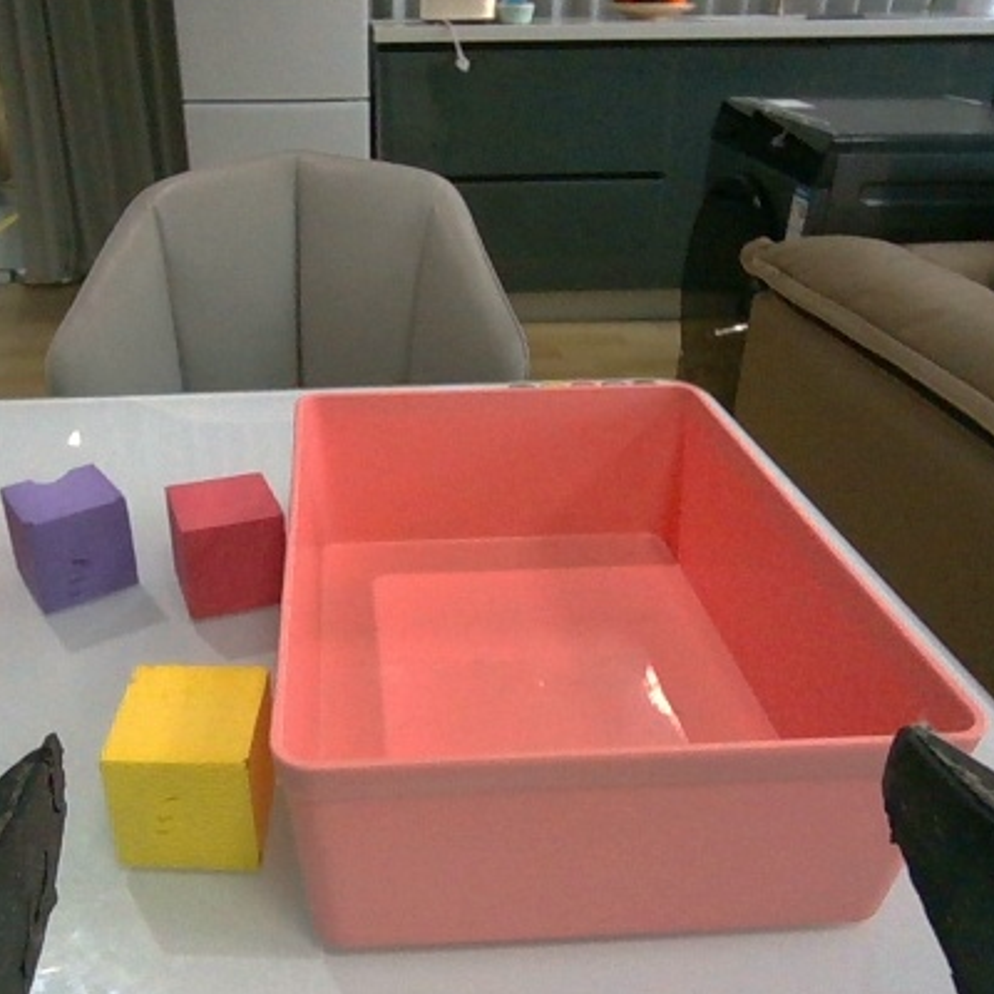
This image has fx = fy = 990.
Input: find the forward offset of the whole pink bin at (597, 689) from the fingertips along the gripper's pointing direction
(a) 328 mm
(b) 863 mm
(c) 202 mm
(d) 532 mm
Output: (a)
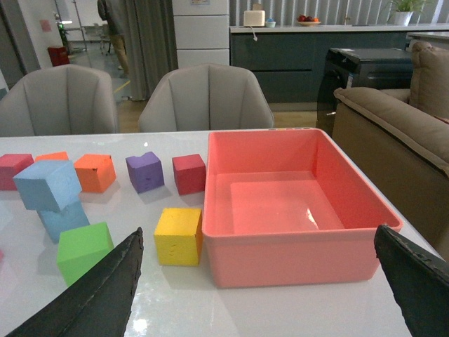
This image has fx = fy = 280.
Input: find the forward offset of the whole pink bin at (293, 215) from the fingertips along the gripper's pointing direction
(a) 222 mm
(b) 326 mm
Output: (b)
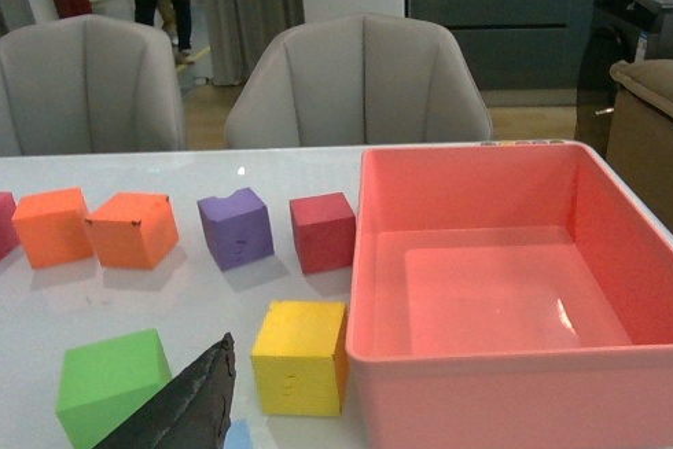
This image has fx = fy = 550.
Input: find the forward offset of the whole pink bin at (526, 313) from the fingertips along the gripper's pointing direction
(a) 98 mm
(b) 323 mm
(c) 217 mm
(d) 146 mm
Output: (b)
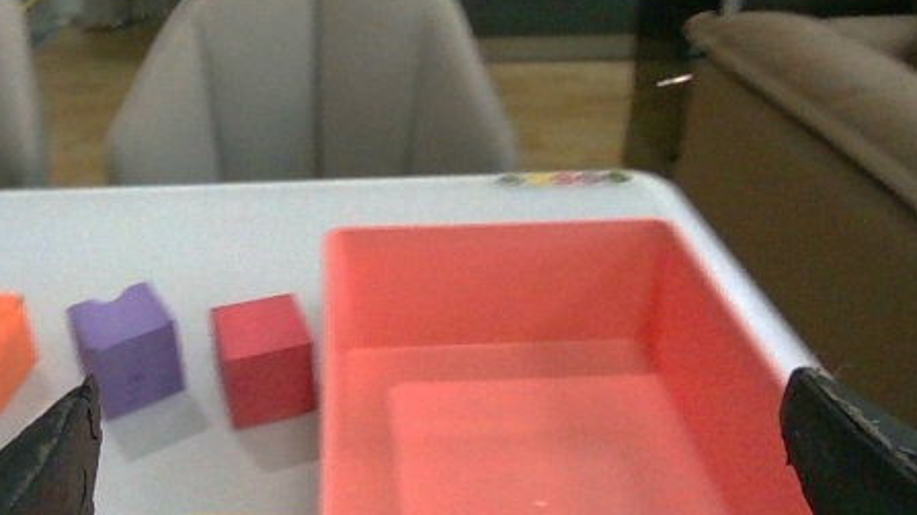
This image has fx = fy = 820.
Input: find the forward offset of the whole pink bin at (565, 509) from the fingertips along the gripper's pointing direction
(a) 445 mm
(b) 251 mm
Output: (b)
